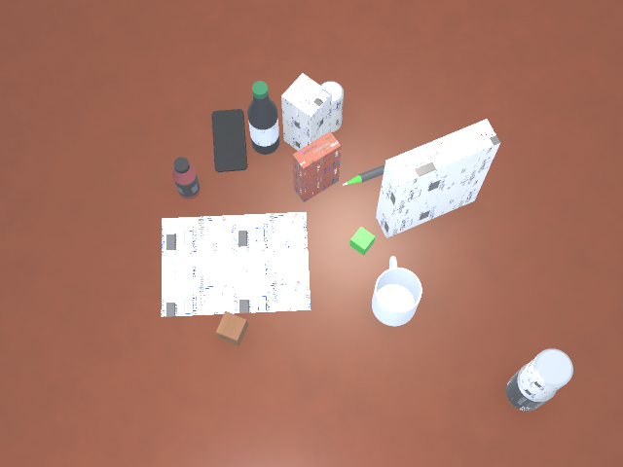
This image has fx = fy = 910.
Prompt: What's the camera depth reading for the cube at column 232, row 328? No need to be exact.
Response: 1.7 metres.

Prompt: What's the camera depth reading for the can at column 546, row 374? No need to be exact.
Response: 1.5 metres.

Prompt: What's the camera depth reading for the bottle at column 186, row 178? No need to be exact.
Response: 1.8 metres.

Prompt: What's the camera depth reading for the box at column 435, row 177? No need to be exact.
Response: 1.6 metres.

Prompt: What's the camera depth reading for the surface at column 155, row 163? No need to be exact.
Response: 1.9 metres.

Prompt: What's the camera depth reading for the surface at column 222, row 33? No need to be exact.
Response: 2.0 metres.

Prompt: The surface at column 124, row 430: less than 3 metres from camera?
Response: Yep.

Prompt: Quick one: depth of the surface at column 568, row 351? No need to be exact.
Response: 1.8 metres.

